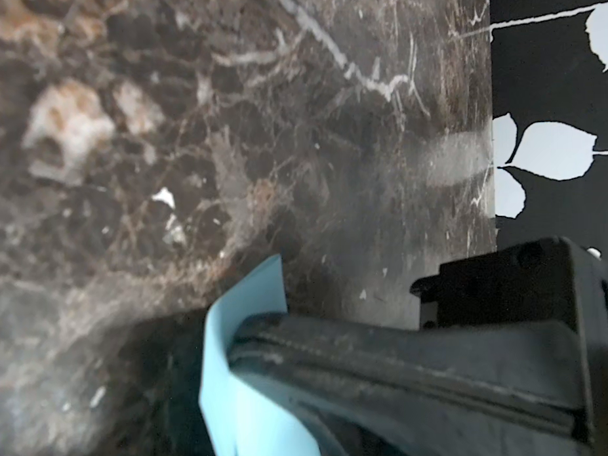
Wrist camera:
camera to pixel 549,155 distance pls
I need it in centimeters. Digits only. 66.4
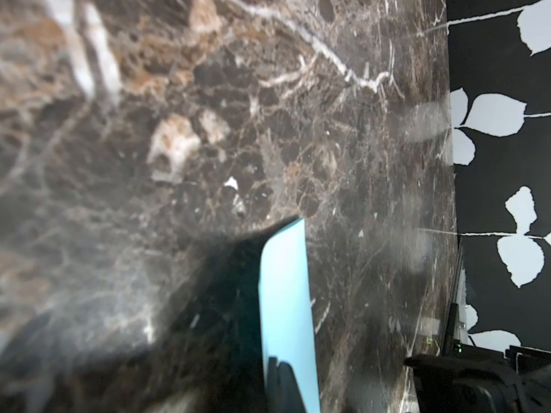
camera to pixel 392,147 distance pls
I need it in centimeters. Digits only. 24.8
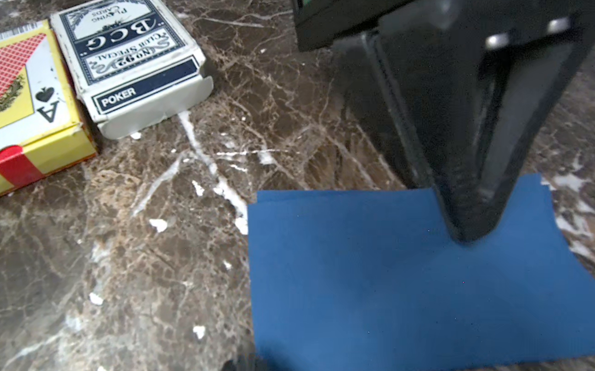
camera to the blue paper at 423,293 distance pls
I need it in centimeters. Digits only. 11.8
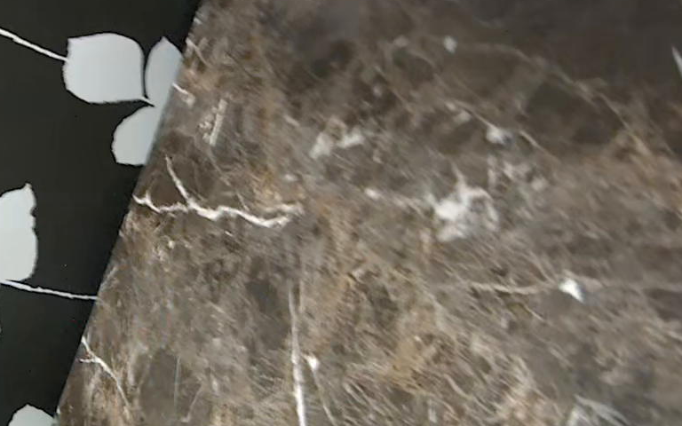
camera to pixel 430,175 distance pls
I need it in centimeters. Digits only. 32.0
